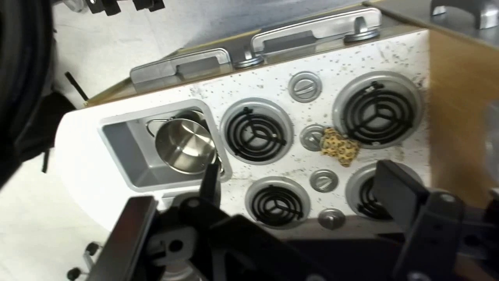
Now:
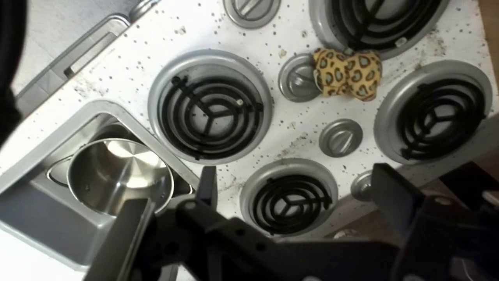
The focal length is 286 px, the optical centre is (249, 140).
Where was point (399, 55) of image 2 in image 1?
[374, 149]
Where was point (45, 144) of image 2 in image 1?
[159, 110]
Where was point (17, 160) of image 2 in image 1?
[139, 111]
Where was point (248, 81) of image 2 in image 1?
[283, 126]
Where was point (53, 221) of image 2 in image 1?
[129, 151]
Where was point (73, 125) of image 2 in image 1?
[179, 107]
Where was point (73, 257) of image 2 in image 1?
[130, 178]
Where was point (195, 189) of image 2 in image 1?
[224, 171]
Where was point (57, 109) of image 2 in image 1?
[175, 95]
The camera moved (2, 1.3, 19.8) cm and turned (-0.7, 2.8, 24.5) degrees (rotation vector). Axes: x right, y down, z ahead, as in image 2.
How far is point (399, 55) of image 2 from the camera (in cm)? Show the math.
Match in image 1: (374, 149)
Lens distortion: small
Corrected for the turn = (374, 149) rotated by (0.7, -2.8, -24.5) degrees = (350, 97)
Disparity in x = 350 - 399 = -49 px
Pixels from centre = 350 - 249 = 101 px
Depth = (focal length * move right - pixels from centre * move ahead) / disparity = (286 * 2 - 101 * 19.8) / (-49) = (572 - 1999.8) / (-49) = -1427.8 / (-49) = 29.1 cm
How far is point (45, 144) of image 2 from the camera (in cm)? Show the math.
Match in image 1: (159, 110)
Lens distortion: small
Corrected for the turn = (159, 110) rotated by (0.7, -2.8, -24.5) degrees = (139, 150)
Disparity in x = 139 - 45 = 94 px
Pixels from centre = 139 - 249 = -110 px
Depth = (focal length * move right - pixels from centre * move ahead) / disparity = (286 * 2 - (-110) * 19.8) / 94 = (572 - (-2178)) / 94 = 2750 / 94 = 29.3 cm
